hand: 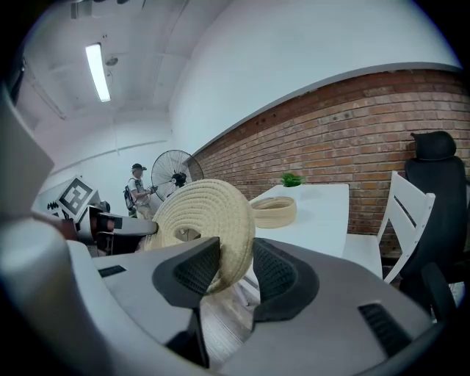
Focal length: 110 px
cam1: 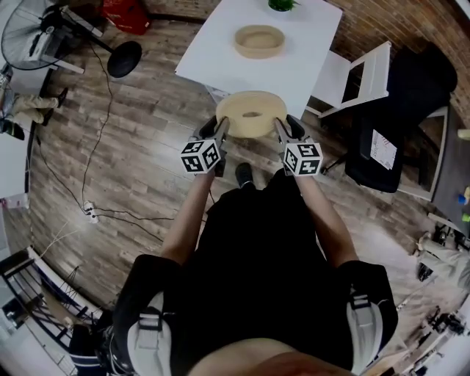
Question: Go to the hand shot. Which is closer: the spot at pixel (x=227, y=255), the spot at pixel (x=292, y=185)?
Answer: The closer one is the spot at pixel (x=227, y=255).

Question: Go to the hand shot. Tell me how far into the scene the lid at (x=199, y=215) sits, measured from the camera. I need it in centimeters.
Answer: Roughly 14.5 cm from the viewpoint.

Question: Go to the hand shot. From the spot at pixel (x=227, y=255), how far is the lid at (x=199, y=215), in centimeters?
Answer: approx 6.6 cm

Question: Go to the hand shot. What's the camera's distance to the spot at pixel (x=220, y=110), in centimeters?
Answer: It's about 111.0 cm away.

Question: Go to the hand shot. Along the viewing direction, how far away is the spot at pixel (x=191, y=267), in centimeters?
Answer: Close to 6.6 cm.

